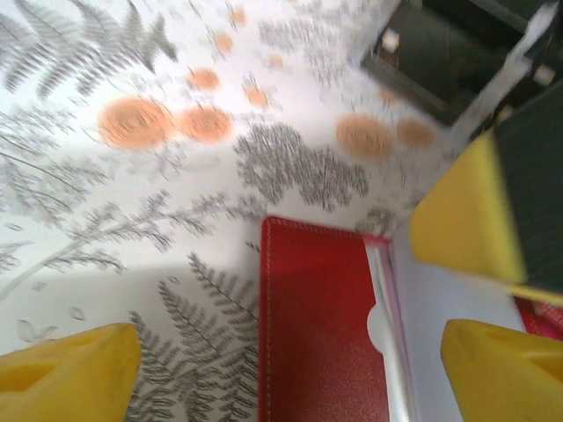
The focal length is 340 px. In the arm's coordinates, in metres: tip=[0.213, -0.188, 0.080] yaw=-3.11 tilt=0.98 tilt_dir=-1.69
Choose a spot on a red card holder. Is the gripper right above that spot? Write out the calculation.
Red card holder: at (321, 373)
Going straight down, the gripper lands at: (260, 360)
Gap right in the image ≈ 0.027 m
Gap up in the image ≈ -0.005 m
Image right, in the arm's axes = (cos(yaw), sin(yaw)) = (cos(-3.11), sin(-3.11)) = (-1.000, -0.032)
Image up, in the arm's axes = (-sin(yaw), cos(yaw)) = (0.032, -1.000)
Move = gap right × image right + gap up × image up = 0.027 × (-1.000, -0.032) + (-0.005) × (0.032, -1.000) = (-0.027, 0.004) m
Target = tip + move = (0.213, -0.188) + (-0.027, 0.004) = (0.186, -0.184) m
Distance to move = √((-0.027)² + 0.004²) = 0.027 m
Lined up (within 0.02 m)? 0.027 ≥ 0.02, so no
